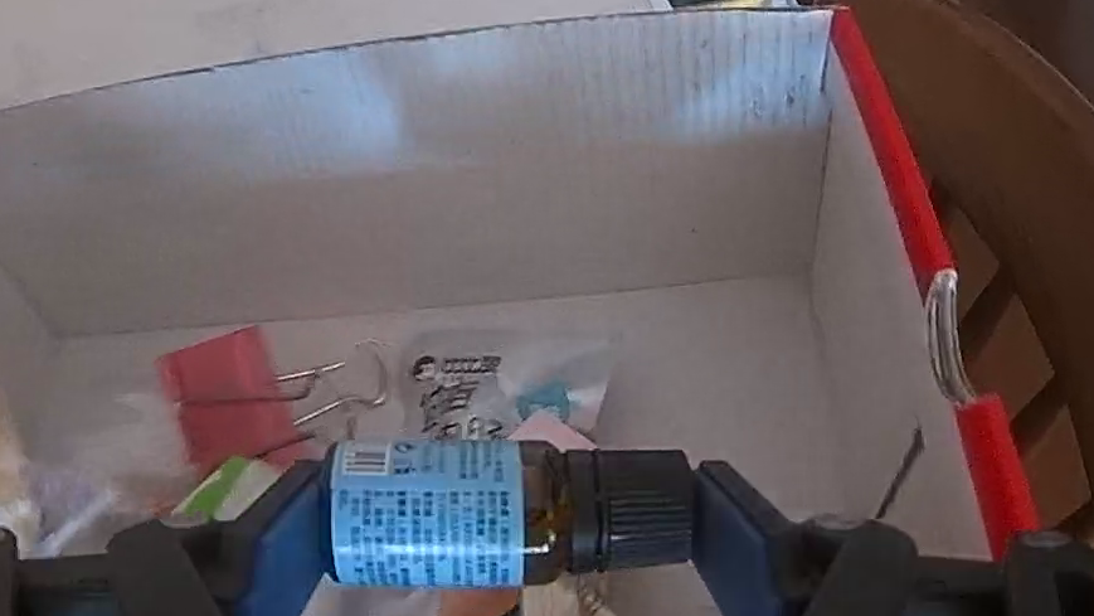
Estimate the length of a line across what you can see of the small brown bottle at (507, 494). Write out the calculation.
Physical size ≈ 2.1 cm
Opposite edges: (507, 442), (507, 586)
Apparent size = 586 - 442 = 144 px
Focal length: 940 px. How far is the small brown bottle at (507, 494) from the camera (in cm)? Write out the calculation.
Depth = focal length * physical size / apparent size = 940 * 2.1 / 144 = 13.7 cm
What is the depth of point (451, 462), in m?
0.131
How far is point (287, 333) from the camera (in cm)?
31.1
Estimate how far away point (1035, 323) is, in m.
0.308
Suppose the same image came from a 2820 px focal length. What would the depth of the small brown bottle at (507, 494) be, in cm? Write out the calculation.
Depth = focal length * physical size / apparent size = 2820 * 2.1 / 144 = 41.1 cm
